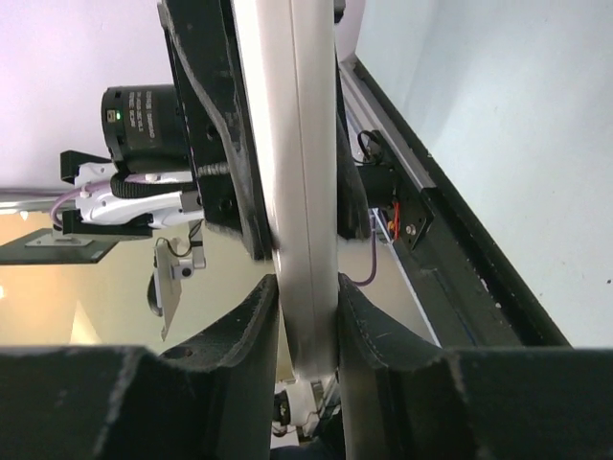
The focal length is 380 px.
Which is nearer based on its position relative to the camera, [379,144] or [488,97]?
[488,97]

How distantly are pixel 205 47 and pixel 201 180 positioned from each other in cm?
4.9

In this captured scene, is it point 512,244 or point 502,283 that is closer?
point 512,244

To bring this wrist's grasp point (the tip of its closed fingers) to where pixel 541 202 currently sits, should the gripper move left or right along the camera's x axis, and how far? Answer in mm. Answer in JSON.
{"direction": "right", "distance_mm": 195}

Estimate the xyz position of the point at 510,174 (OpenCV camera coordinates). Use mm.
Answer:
(184, -53, 341)

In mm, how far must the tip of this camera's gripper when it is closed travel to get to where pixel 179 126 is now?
134

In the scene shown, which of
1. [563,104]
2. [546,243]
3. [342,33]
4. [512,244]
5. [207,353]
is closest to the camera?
[207,353]

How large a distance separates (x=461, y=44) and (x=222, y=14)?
0.335 meters

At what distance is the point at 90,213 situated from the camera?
1.255 feet

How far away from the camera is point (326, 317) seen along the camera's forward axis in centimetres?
11.0

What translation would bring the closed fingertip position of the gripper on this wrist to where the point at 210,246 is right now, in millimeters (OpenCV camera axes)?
(-260, 20, 826)

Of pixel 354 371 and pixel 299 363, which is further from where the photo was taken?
pixel 299 363

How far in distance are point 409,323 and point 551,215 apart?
28.2 centimetres

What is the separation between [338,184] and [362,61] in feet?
1.973

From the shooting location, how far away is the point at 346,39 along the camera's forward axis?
685 millimetres

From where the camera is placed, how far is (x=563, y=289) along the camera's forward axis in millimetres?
297

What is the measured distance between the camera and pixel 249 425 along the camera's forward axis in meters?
0.072

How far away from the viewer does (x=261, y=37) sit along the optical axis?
0.068 metres

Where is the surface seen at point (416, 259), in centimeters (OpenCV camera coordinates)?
(14.1, 3.6, 50.1)

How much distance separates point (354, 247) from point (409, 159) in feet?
0.831

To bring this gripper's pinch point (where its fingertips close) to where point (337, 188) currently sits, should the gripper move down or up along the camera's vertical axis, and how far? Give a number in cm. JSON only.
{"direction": "up", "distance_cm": 2.8}

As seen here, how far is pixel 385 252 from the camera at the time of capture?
59.4 cm

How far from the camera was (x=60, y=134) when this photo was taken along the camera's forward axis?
69.4cm

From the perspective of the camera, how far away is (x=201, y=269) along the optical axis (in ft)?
3.289

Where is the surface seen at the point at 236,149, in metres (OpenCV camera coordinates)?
(-0.021, -0.023, 0.105)

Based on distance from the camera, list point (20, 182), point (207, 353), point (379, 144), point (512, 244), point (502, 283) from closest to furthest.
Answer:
point (207, 353)
point (512, 244)
point (502, 283)
point (379, 144)
point (20, 182)

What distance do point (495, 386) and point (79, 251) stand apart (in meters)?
0.815
